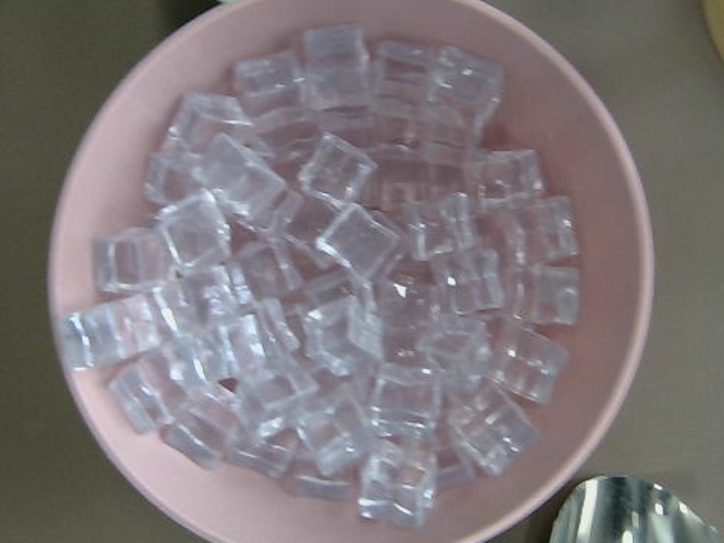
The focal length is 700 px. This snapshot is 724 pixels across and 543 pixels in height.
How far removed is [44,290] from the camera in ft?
1.131

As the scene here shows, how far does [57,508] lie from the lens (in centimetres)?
35.8

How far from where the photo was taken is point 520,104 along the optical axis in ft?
0.866

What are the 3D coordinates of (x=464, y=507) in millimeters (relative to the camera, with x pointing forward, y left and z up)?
(256, -37, -86)

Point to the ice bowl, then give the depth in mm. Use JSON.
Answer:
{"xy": [136, 107], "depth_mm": 253}

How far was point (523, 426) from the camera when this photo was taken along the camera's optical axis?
26.4cm

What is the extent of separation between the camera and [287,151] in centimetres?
28.8

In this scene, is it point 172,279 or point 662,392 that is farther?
point 662,392

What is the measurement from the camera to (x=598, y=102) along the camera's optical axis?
0.242 meters

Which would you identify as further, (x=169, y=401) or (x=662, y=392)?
(x=662, y=392)

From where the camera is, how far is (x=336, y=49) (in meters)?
0.263

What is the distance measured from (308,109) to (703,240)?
193 mm

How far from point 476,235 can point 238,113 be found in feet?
0.348

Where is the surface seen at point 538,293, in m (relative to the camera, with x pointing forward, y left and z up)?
(0.272, -0.069, -0.009)

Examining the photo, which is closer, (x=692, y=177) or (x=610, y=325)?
(x=610, y=325)

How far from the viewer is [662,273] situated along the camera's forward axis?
0.326 meters

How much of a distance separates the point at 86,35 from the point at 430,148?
17.7cm

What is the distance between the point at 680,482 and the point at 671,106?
17.8cm
